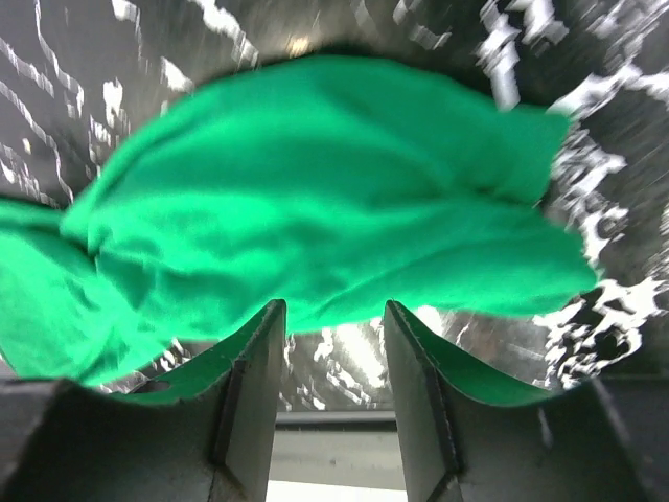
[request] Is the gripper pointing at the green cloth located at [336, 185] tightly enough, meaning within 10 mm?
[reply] no
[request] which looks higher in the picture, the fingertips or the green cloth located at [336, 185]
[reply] the green cloth located at [336, 185]
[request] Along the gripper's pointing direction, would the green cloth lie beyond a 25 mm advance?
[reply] yes
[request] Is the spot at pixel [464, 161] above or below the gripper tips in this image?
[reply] above
